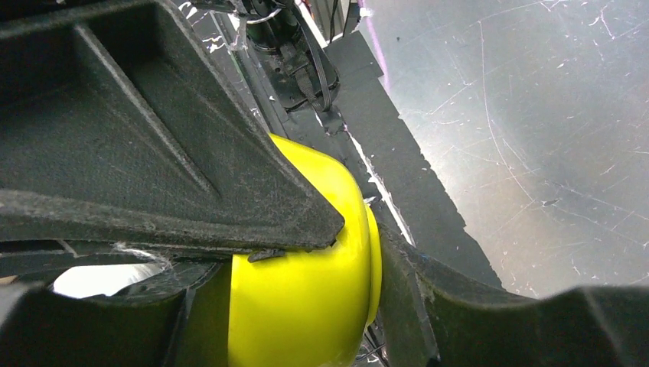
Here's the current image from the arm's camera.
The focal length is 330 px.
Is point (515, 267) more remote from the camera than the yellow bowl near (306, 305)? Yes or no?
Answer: Yes.
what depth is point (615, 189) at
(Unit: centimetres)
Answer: 29.5 centimetres.
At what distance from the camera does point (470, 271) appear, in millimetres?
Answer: 305 millimetres.
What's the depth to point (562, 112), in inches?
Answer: 12.4 inches.
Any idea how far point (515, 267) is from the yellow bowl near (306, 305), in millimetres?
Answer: 278 millimetres.
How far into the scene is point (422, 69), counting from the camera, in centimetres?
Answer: 35.1 centimetres.
